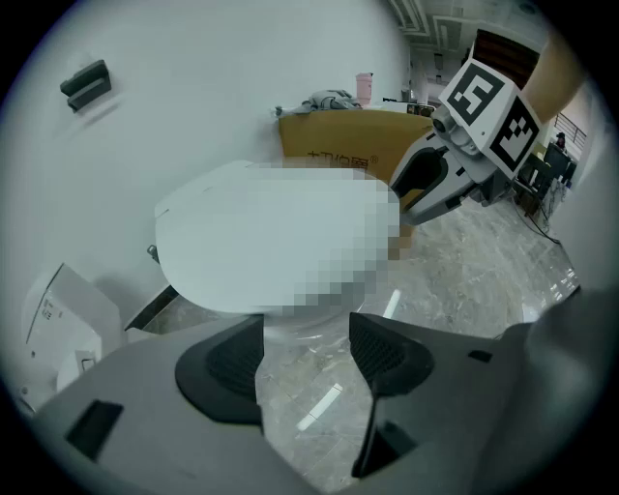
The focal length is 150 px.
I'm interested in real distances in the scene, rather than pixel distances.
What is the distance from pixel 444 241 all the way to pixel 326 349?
1.000 meters

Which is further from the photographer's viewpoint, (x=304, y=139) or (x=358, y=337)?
(x=304, y=139)

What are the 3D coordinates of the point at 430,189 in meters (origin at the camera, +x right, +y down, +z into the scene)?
(0.135, -0.062, 0.126)

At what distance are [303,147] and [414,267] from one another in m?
0.885

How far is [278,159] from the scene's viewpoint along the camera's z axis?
83.1 cm

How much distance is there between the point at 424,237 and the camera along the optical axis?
2.671 feet

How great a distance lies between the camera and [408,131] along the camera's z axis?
0.359m

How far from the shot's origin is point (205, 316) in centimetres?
59.2

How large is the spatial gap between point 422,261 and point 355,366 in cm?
64.8

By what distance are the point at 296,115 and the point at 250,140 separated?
274 millimetres

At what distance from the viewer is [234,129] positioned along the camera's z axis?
55.7 centimetres

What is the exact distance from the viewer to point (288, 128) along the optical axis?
0.671 m

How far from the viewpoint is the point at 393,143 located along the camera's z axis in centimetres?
42.5

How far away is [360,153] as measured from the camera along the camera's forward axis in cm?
53.7

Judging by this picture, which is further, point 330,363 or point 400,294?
point 400,294

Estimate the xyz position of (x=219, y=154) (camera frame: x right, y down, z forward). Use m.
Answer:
(-0.427, -0.438, 0.570)

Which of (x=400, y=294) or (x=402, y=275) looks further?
(x=402, y=275)

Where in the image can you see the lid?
(242, 242)
